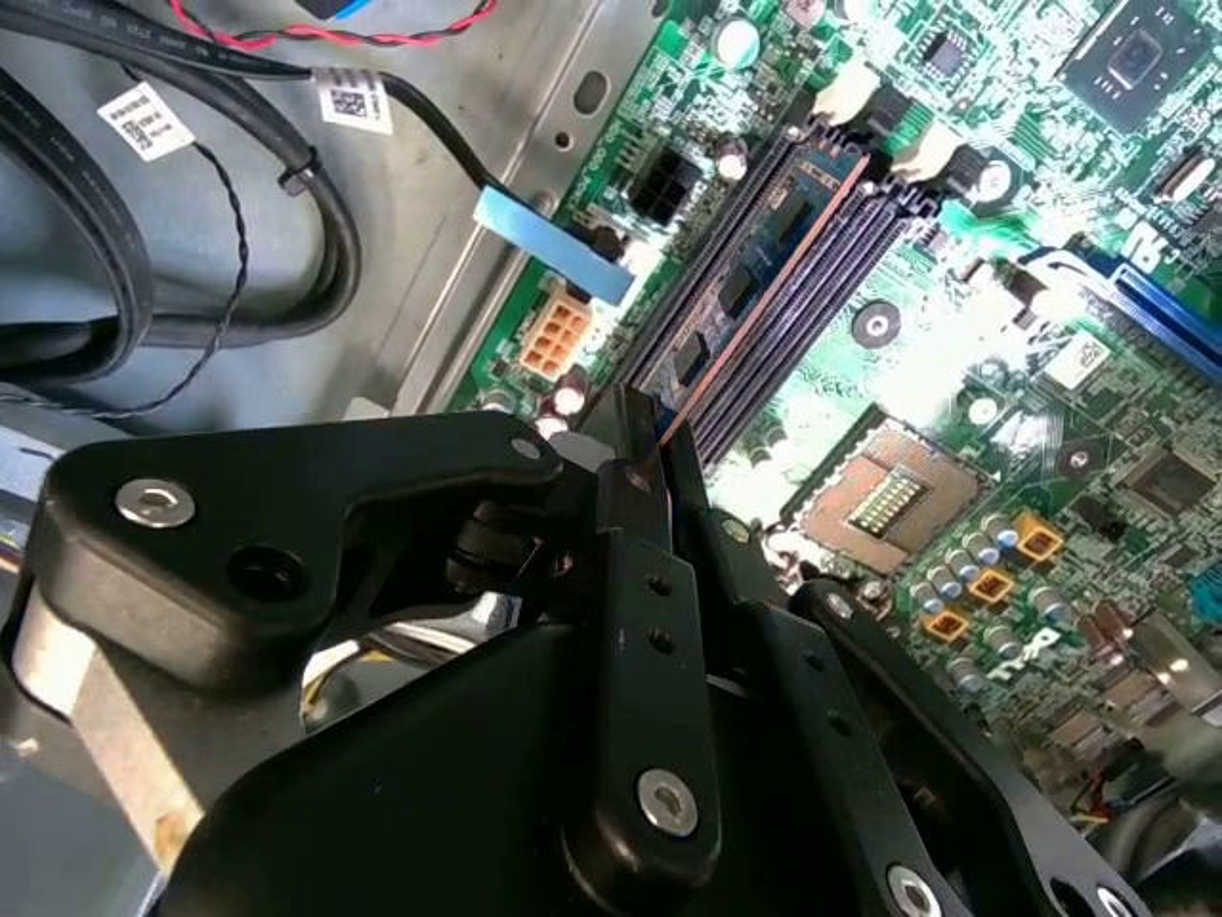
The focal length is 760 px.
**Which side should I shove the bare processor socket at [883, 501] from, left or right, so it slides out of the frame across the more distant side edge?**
Right

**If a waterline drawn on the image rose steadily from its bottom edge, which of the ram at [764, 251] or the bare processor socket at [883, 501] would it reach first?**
The bare processor socket

